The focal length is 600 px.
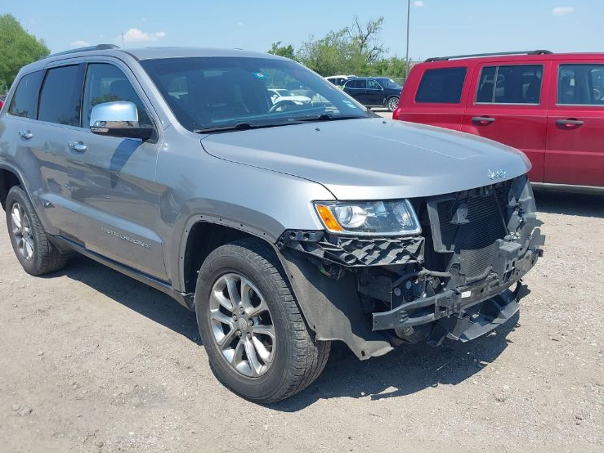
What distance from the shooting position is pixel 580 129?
23.7 ft

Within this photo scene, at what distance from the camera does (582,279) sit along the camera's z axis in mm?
5268

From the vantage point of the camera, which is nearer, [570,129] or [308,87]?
[308,87]

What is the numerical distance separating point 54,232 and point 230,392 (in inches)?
102

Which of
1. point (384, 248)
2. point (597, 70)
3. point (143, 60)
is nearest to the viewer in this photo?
point (384, 248)

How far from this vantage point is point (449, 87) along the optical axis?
27.4 feet

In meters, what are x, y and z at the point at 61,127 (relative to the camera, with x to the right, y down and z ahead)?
(-1.92, -0.79, 4.81)

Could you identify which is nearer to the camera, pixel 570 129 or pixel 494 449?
pixel 494 449

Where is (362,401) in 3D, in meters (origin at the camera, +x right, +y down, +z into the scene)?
(0.35, 1.01, 3.46)

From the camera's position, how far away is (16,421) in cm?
338

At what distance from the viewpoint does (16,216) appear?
589 centimetres

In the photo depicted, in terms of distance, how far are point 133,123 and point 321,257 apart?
1632 millimetres

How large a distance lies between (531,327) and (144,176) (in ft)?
9.47

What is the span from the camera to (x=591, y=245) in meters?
6.25

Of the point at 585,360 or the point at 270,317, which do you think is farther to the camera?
the point at 585,360

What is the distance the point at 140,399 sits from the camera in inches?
140

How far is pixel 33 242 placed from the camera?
18.3 feet

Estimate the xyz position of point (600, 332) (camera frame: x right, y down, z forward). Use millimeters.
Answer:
(2087, 741, 4221)

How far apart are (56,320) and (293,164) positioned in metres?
2.73

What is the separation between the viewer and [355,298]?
307cm

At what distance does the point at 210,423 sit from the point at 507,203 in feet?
6.95

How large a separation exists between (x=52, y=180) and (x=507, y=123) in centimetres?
552

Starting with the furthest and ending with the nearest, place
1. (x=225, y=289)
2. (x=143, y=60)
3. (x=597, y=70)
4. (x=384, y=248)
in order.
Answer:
(x=597, y=70), (x=143, y=60), (x=225, y=289), (x=384, y=248)
